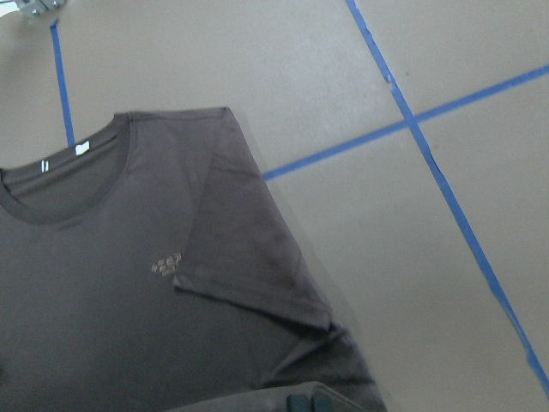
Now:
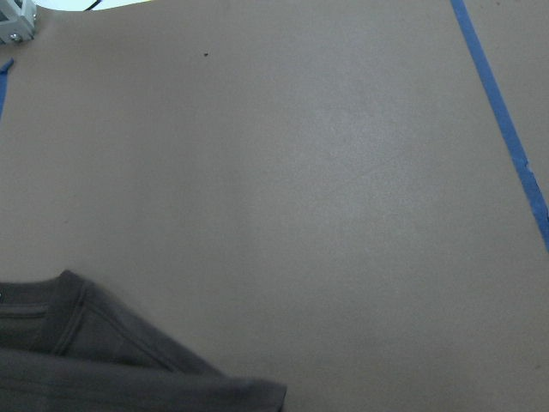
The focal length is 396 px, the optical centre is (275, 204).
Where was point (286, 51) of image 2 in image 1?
out of view
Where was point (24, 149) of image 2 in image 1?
[81, 65]
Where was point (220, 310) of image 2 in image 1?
[210, 112]
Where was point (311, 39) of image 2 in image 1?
out of view
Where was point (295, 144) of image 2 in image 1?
[235, 25]
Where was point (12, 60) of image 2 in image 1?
[57, 19]
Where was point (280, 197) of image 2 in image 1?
[231, 53]
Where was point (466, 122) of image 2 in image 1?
out of view
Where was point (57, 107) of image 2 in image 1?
[93, 38]
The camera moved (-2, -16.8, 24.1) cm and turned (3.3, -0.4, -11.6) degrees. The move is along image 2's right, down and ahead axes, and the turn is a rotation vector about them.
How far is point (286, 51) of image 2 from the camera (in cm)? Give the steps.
Same point in image 1: out of view, so can't triangulate
Depth: about 33.5 cm
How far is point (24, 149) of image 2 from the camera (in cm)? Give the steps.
Same point in image 1: (81, 65)
Lens distortion: small
Without the rotation = (81, 65) rotated by (-3.3, 0.4, 11.6) degrees = (117, 56)
Parallax in x = 117 - 24 = 93 px
Pixels from centre = 117 - 275 = -158 px
Depth = (focal length * move right - pixels from centre * move ahead) / parallax = (396 * (-2) - (-158) * 24.1) / 93 = (-792 - (-3807.8)) / 93 = 3015.8 / 93 = 32.4 cm
